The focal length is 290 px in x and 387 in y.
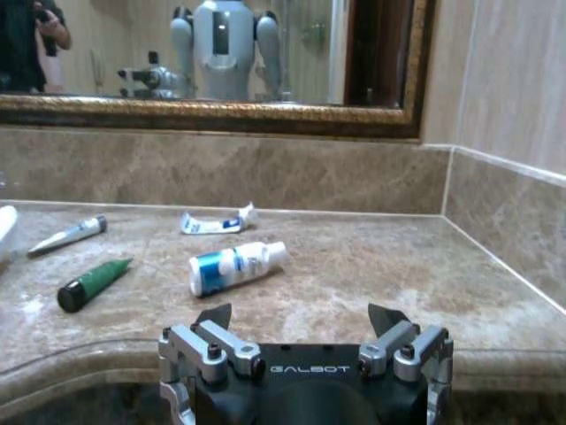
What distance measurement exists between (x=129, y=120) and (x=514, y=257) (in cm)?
75.4

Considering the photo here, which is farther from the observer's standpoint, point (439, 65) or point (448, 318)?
point (439, 65)

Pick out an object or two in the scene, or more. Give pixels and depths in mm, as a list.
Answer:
- green tube (93, 283): 366 mm

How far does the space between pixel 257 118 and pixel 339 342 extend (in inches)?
16.32

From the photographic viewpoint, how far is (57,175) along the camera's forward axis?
64.8 cm

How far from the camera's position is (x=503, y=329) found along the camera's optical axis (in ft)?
1.158

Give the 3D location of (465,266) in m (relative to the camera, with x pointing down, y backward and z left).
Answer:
(0.059, -0.478, -0.299)

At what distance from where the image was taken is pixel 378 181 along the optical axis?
651 mm

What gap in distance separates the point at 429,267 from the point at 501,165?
7.79 inches

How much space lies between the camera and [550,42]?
0.431 meters

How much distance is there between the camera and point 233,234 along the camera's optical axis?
0.555 m

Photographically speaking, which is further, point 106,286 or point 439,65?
point 439,65

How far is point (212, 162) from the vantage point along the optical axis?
64.4cm

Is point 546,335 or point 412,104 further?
point 412,104

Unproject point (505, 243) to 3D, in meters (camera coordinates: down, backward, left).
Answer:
(0.031, -0.483, -0.369)

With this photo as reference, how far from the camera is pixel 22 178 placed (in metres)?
0.649

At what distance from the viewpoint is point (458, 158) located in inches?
24.38

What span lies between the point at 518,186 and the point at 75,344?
635 millimetres
